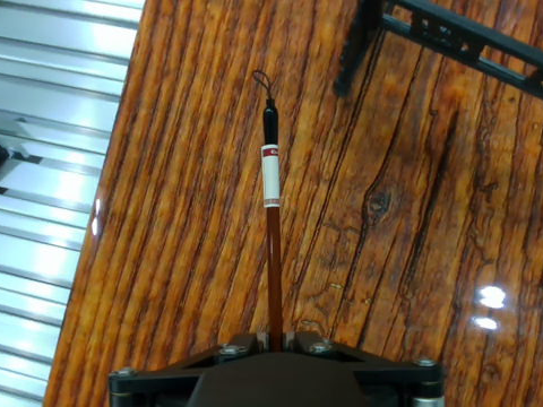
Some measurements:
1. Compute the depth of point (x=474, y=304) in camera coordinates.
48.2 cm
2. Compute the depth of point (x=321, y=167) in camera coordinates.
51.2 cm
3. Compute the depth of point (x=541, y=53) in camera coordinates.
36.9 cm
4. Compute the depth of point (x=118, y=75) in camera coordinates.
54.7 cm
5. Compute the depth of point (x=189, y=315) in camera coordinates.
51.4 cm
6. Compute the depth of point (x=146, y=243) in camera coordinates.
52.7 cm
